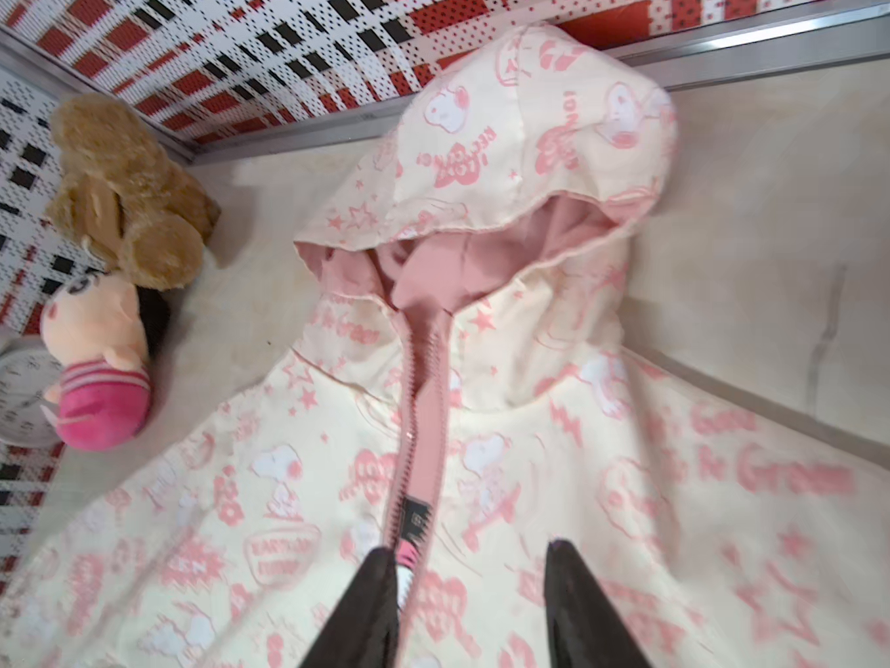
Measured left/right from the fingertips, the jacket near [459, 427] sits 0.2 inches to the left.
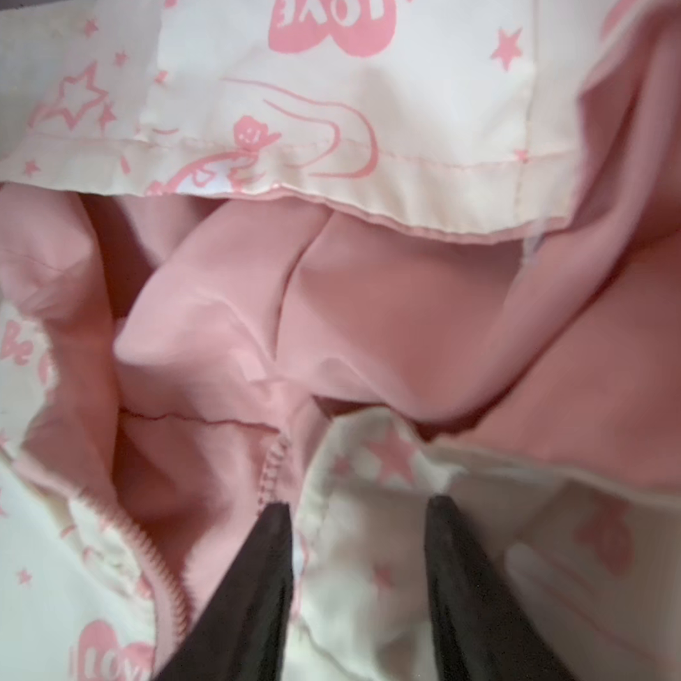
Measured left/right from the fingertips, the zipper near [168, 582] sits 2.2 inches to the left.
